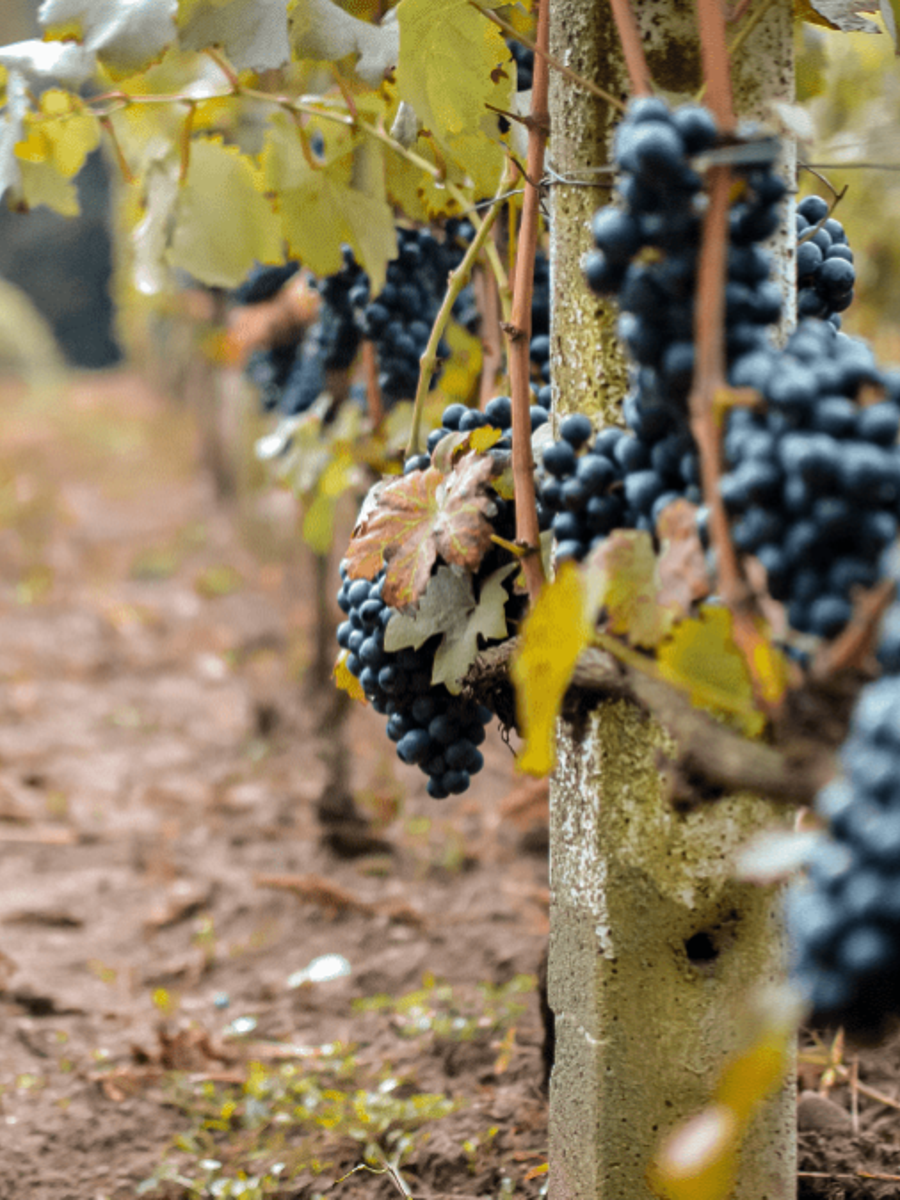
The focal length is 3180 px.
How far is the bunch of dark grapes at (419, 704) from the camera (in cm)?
124.2
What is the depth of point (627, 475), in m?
1.12
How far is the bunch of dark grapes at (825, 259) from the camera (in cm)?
116.2
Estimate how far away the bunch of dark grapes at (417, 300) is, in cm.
154.2
